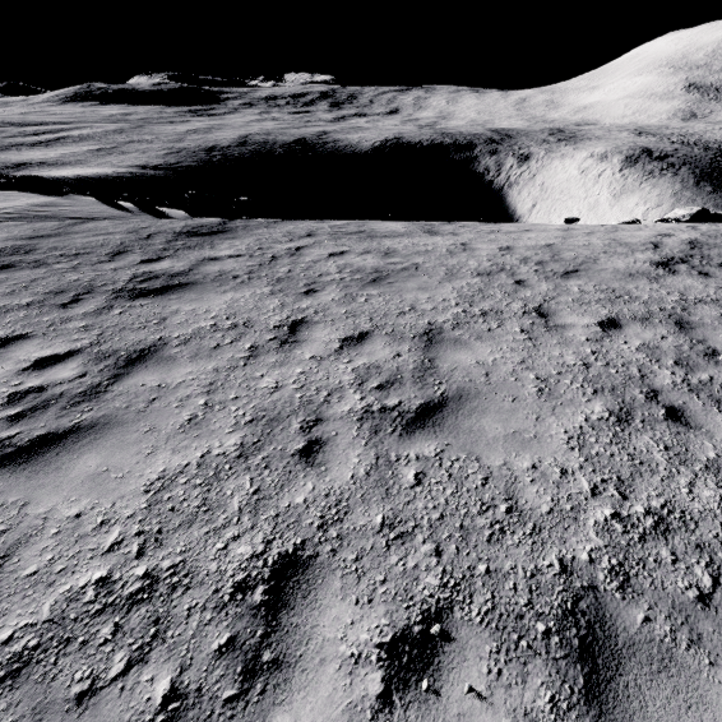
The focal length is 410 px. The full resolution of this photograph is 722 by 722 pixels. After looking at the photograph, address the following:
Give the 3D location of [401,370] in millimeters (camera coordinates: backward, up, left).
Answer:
(-5386, -126, -543)

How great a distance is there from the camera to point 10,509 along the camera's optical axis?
3.65 meters

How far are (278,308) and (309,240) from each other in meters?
4.23

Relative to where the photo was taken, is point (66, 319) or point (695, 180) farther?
point (695, 180)

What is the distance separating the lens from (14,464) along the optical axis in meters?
4.10

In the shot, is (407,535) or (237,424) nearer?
(407,535)

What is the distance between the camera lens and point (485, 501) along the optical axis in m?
3.59

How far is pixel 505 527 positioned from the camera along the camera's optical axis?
133 inches

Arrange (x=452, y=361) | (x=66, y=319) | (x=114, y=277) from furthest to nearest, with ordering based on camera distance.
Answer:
(x=114, y=277) > (x=66, y=319) > (x=452, y=361)

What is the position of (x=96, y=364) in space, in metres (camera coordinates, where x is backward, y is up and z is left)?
(-5.62, -0.04, 3.53)

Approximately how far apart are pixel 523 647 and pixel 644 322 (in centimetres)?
582

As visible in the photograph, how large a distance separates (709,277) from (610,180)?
7445 cm

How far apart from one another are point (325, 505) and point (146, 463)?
187 cm

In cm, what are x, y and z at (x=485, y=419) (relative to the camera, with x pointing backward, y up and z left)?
(-453, -65, -140)

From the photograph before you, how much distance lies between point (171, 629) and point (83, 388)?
350 centimetres

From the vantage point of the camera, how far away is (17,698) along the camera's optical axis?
251cm

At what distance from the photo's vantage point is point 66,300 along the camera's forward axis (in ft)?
24.3

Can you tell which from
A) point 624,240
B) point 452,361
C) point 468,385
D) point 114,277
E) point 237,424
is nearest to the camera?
point 237,424

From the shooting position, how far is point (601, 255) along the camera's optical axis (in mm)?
9384

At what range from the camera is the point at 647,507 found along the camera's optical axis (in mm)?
3503

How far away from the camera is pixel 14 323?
6666mm

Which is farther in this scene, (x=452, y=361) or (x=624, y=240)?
(x=624, y=240)

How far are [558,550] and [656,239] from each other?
10904mm
